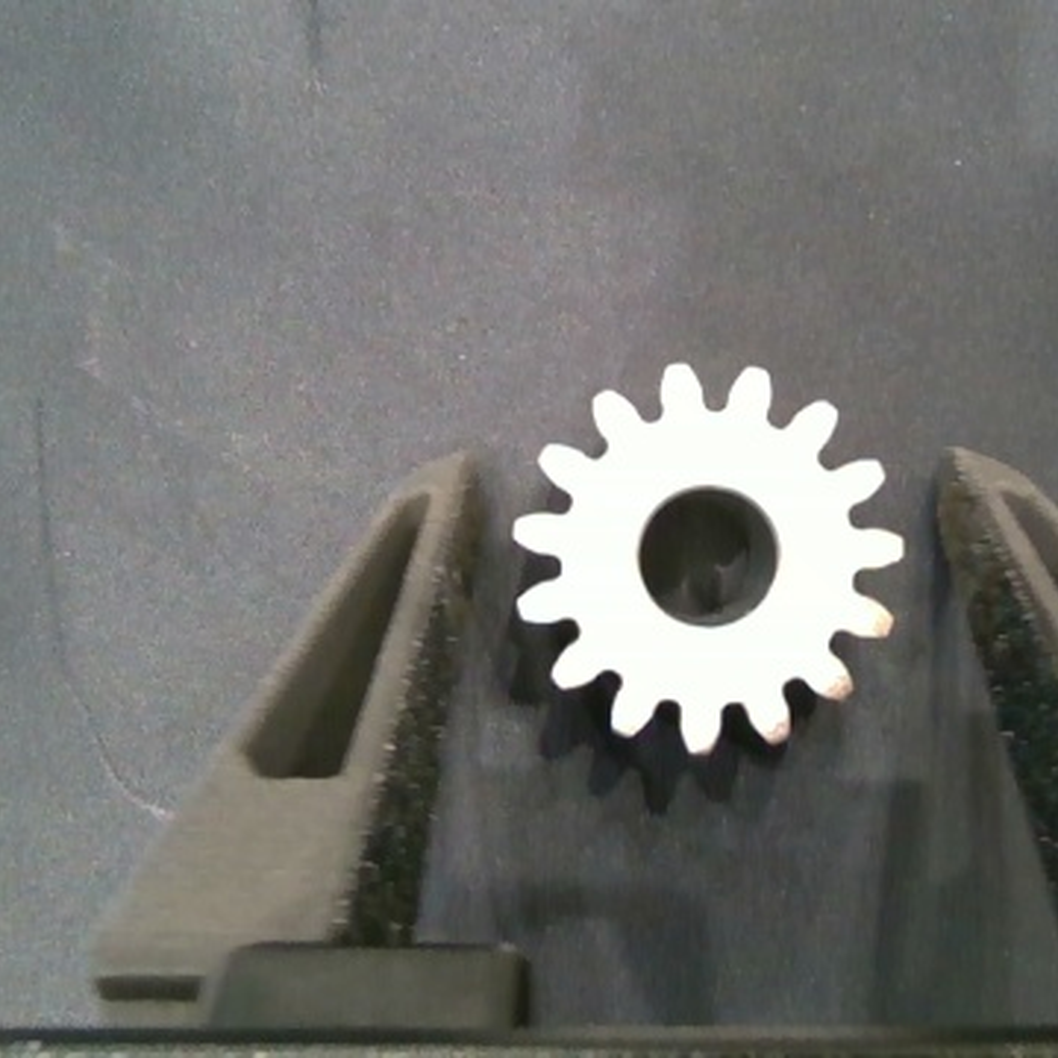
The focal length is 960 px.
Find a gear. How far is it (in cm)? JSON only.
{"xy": [706, 545], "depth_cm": 12.7}
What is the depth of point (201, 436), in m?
0.13
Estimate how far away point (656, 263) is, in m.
0.13
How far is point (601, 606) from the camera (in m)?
0.10
